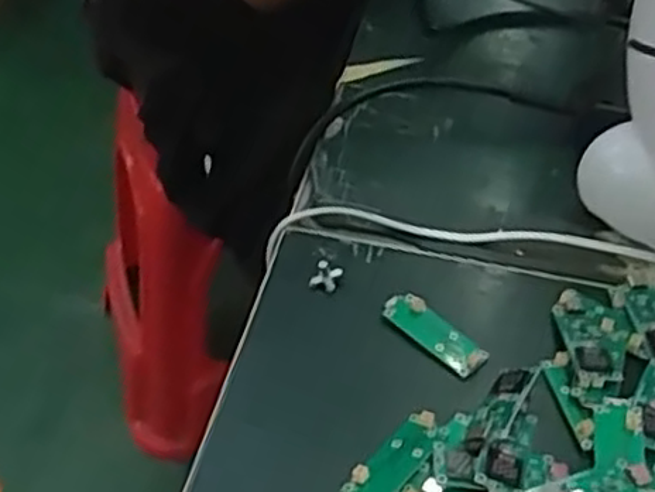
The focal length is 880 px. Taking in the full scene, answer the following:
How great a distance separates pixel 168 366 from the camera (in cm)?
116.2

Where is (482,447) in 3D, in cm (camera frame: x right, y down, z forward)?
(5.9, 7.7, 33.5)

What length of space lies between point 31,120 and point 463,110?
1623mm

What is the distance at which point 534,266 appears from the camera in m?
0.426

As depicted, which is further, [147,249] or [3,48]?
[3,48]

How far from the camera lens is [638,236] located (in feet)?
1.408

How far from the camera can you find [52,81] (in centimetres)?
189.0

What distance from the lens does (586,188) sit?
1.496 ft

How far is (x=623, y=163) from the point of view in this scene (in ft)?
1.414

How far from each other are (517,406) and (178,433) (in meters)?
0.907

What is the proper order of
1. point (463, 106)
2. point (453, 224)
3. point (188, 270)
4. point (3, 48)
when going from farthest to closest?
1. point (3, 48)
2. point (188, 270)
3. point (463, 106)
4. point (453, 224)

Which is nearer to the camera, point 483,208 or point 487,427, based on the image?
point 487,427

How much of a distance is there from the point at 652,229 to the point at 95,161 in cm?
163.9

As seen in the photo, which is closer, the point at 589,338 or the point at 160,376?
the point at 589,338

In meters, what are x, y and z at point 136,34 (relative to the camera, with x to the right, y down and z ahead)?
(-0.191, -0.211, 0.881)

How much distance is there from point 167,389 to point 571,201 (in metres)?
0.821

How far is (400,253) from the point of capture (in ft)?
1.415

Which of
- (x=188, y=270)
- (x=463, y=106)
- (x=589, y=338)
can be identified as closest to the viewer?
(x=589, y=338)

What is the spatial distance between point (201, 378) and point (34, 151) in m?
1.040

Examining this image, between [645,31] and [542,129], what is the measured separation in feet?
0.392

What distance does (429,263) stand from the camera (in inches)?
16.87

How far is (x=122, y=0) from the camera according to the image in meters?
0.854

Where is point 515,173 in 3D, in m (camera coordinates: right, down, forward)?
(0.105, -0.040, 0.484)
